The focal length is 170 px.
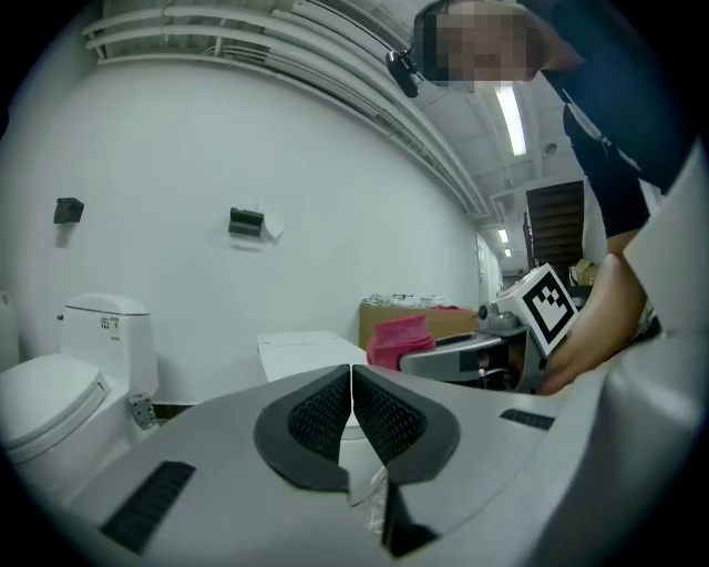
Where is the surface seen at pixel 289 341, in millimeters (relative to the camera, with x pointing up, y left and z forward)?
(-257, 269, 689)

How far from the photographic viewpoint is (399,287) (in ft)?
4.837

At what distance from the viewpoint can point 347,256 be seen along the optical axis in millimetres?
1152

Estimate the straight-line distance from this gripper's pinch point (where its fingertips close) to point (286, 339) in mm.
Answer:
705

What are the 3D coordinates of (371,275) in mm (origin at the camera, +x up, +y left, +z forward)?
(62, -158, 1280)

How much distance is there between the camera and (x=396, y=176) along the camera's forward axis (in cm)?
156.1

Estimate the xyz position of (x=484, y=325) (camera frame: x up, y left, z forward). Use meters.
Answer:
(-0.053, -0.169, 0.176)

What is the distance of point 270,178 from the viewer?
0.851 metres

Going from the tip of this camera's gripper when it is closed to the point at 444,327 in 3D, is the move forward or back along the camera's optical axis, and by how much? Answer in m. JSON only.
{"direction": "forward", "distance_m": 0.576}

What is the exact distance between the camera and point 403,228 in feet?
5.116

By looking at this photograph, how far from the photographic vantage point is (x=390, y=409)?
0.066 m

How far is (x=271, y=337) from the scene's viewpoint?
2.366 ft

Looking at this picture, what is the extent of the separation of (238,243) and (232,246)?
0.038 metres

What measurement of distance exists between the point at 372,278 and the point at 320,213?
2.004 feet

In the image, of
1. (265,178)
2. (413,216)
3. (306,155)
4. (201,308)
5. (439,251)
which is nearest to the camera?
(201,308)

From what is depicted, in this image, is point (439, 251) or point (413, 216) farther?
point (439, 251)

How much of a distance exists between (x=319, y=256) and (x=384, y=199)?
2.883 ft

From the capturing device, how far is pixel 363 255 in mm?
1242

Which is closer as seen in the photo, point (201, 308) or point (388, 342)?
point (388, 342)

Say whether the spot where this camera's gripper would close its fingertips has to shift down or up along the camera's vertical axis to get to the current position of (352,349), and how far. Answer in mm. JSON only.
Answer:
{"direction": "down", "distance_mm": 215}

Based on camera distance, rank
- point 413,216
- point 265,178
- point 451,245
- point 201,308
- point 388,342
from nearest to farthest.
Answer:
point 388,342
point 201,308
point 265,178
point 413,216
point 451,245

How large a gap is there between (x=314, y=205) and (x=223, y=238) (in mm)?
580

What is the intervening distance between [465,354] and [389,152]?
2094 millimetres

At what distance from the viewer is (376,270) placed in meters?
1.308

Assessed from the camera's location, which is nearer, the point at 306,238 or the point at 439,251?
the point at 306,238

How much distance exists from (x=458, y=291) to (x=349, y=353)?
246.1cm

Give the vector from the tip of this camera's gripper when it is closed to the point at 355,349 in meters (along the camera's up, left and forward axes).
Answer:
(-0.216, -0.008, 0.542)
